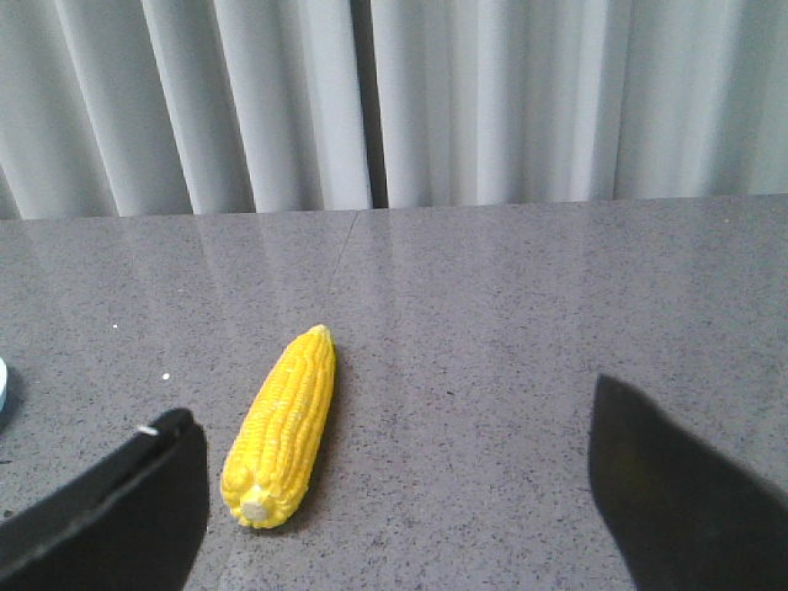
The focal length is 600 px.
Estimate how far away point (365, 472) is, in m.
0.390
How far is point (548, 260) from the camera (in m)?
0.620
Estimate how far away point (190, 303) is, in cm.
60.0
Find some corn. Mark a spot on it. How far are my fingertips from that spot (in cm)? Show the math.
Where the fingertips would meet: at (405, 447), depth ≈ 11.7 cm
Corn: at (269, 461), depth ≈ 34.2 cm
Ahead = object depth - fingertip depth = 34.2 - 11.7 = 22.5 cm
Right of the fingertips ≈ -7.1 cm
Down from the fingertips ≈ 6.9 cm
Straight-line distance = √(ahead² + right² + down²) = √(22.5² + (-7.1)² + 6.9²) = 24.6 cm
